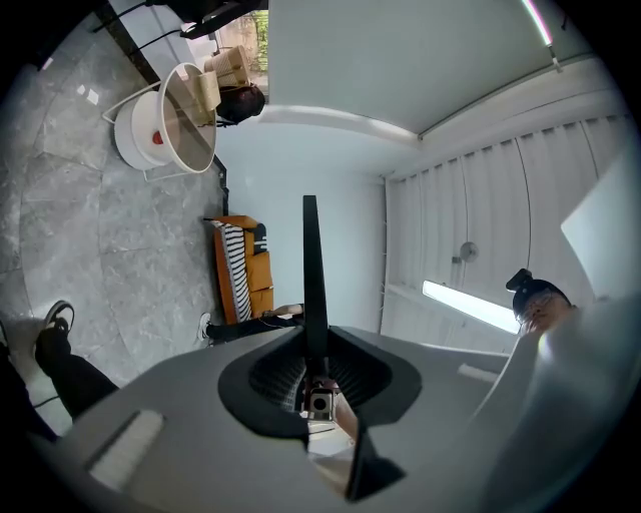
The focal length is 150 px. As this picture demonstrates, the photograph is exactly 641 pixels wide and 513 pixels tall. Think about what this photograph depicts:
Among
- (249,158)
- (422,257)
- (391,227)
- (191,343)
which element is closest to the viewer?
(191,343)

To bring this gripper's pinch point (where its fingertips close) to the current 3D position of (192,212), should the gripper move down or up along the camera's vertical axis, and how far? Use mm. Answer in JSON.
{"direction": "up", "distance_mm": 437}

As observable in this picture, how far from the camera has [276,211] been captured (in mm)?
2037

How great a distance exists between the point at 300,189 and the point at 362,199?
966mm

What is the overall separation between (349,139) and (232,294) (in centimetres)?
198.3

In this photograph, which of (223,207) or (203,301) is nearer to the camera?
(203,301)

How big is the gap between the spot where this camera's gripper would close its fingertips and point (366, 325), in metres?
2.91

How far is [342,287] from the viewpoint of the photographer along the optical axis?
93.88 inches

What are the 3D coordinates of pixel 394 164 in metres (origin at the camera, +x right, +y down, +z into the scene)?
(1.035, -1.257, 1.817)

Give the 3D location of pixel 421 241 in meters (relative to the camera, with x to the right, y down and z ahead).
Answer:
(1.440, -0.178, 1.924)

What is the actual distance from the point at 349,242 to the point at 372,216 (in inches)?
23.04

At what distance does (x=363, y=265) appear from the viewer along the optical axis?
7.923 feet

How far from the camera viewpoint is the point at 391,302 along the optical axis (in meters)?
2.48

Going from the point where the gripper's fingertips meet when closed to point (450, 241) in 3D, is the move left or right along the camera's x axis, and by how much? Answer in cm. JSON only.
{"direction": "right", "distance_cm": 155.6}

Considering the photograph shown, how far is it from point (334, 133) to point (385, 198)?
149.6 cm

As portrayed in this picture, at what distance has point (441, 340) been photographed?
4.994 ft

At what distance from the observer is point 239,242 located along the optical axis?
1.58 m

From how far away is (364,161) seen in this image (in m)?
1.83

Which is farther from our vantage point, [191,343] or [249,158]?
[249,158]

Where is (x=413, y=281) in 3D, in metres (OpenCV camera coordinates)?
(1.437, 0.413, 2.109)

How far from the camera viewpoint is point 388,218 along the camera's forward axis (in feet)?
7.51

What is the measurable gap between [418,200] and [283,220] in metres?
1.95

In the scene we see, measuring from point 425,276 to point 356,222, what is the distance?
1295 mm

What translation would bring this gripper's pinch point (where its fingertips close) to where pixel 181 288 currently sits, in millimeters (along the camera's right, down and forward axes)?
(-1100, 213, 825)

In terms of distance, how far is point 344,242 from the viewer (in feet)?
7.55

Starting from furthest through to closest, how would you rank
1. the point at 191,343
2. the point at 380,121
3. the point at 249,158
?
the point at 249,158, the point at 380,121, the point at 191,343
